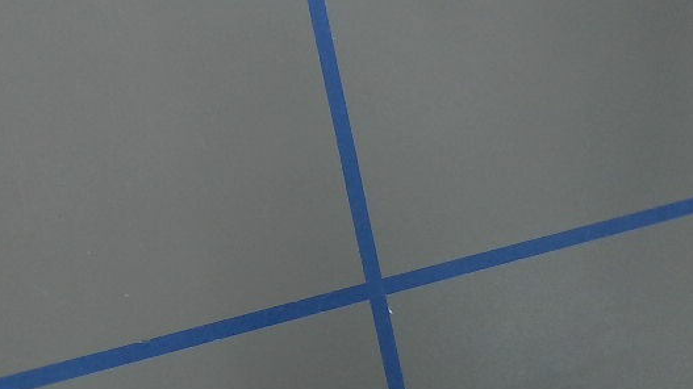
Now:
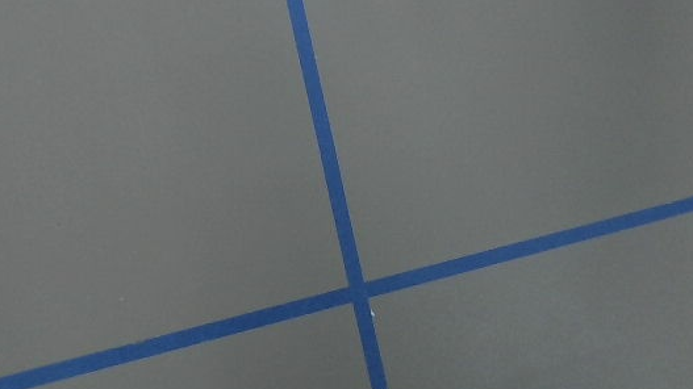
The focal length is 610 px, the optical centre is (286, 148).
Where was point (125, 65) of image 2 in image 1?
[132, 48]
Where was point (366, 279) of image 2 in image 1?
[384, 275]
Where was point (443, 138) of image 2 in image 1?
[465, 129]
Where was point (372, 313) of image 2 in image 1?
[390, 310]
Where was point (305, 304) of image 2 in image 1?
[320, 301]
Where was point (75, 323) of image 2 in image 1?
[79, 322]
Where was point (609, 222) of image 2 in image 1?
[634, 217]
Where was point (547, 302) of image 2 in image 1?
[570, 300]
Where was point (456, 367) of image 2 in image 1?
[476, 367]
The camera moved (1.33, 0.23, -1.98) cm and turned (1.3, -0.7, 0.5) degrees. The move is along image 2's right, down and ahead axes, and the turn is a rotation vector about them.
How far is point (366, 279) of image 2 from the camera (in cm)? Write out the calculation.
Match in image 1: (384, 275)
Lens distortion: small
Corrected for the turn = (384, 275) rotated by (-1.3, 0.7, -0.5) degrees = (393, 289)
Parallax in x = 393 - 366 = 27 px
Pixels from centre = 393 - 286 = 107 px
Depth = (focal length × move right - pixels from centre × move ahead) / parallax = (610 × 1.33 - 107 × (-1.98)) / 27 = (811.3 - (-211.86)) / 27 = 1023.16 / 27 = 37.9 cm
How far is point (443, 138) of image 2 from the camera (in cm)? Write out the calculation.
Match in image 1: (465, 129)
Lens distortion: small
Corrected for the turn = (465, 129) rotated by (-1.3, 0.7, -0.5) degrees = (473, 141)
Parallax in x = 473 - 443 = 30 px
Pixels from centre = 473 - 286 = 187 px
Depth = (focal length × move right - pixels from centre × move ahead) / parallax = (610 × 1.33 - 187 × (-1.98)) / 30 = (811.3 - (-370.26)) / 30 = 1181.56 / 30 = 39.4 cm
